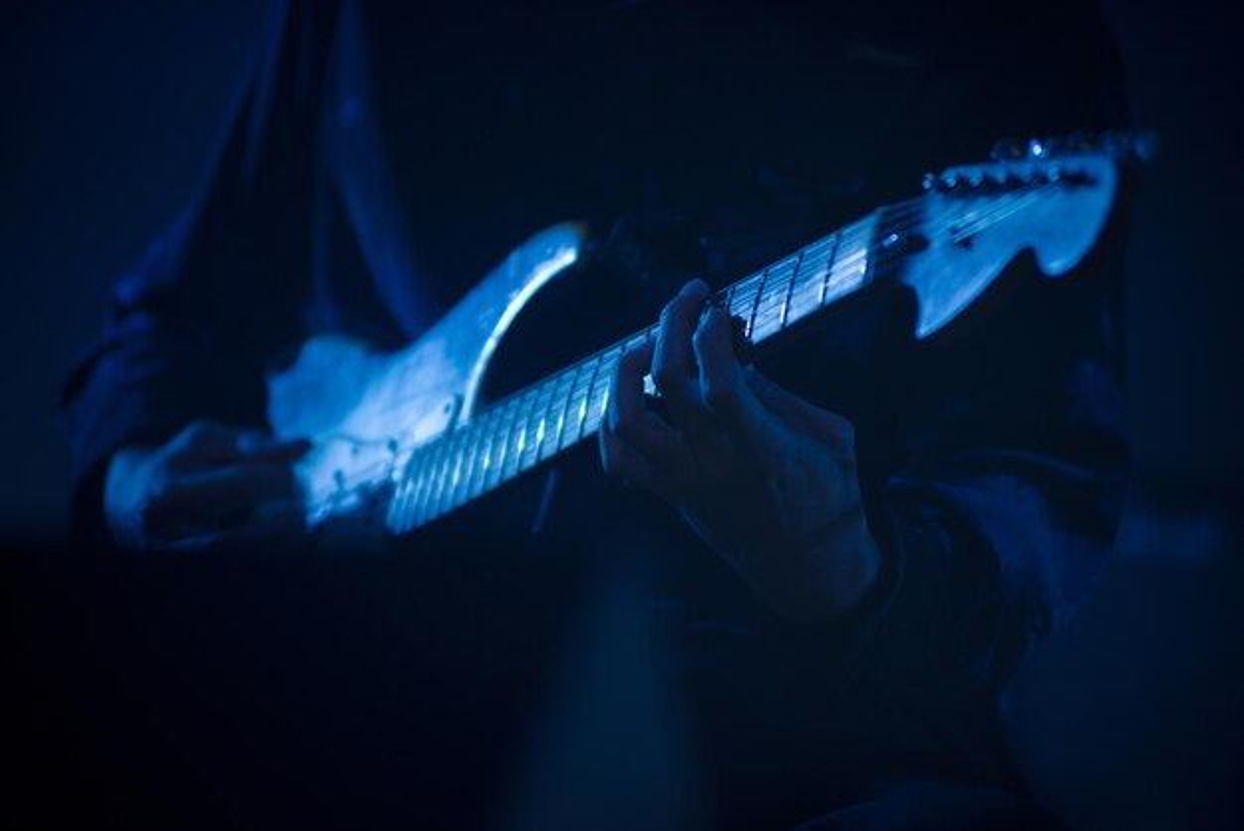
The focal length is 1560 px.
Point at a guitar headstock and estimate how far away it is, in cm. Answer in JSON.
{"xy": [1014, 215], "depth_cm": 106.0}
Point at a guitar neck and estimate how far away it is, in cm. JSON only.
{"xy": [589, 384], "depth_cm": 123.6}
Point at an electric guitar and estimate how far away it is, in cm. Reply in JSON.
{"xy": [477, 450], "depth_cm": 131.2}
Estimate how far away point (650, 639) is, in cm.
126.3
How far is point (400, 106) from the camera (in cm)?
166.8
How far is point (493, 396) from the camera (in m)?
1.35
